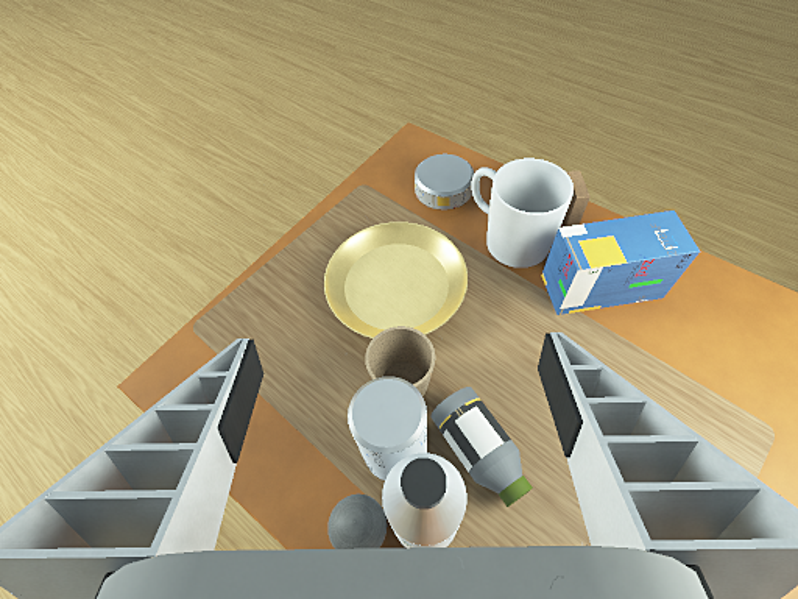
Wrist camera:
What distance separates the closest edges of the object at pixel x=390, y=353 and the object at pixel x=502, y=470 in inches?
0.9
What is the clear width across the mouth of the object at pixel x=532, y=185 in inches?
3.4
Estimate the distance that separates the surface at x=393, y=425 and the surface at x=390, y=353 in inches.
5.7
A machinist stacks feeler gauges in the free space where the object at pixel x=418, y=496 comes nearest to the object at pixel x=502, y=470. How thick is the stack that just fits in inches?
1.0
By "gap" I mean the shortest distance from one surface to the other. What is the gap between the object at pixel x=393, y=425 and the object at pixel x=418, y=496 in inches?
0.3
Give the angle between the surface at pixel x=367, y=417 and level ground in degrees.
0
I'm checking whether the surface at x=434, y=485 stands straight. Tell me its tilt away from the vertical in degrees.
90
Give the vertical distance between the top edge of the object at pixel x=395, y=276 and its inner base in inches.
0.7
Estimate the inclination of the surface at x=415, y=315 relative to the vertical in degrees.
89
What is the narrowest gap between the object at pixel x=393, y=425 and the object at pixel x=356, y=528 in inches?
0.9
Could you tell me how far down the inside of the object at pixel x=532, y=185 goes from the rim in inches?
3.8
